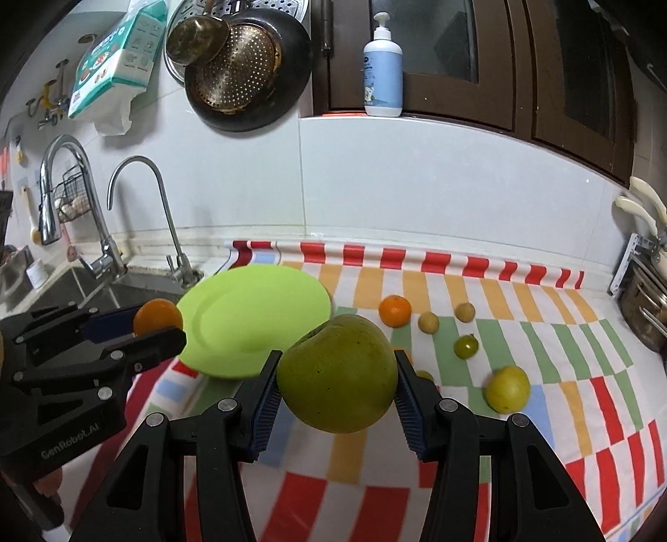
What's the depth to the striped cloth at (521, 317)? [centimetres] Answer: Around 31.7 cm
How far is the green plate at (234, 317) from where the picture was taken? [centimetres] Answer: Around 32.6 cm
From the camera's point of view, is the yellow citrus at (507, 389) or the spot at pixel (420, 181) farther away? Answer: The spot at pixel (420, 181)
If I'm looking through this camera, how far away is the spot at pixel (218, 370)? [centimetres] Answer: Around 23.8 cm
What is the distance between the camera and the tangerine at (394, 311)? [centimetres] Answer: Around 30.5 cm
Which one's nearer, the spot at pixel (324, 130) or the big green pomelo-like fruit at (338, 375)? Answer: The big green pomelo-like fruit at (338, 375)
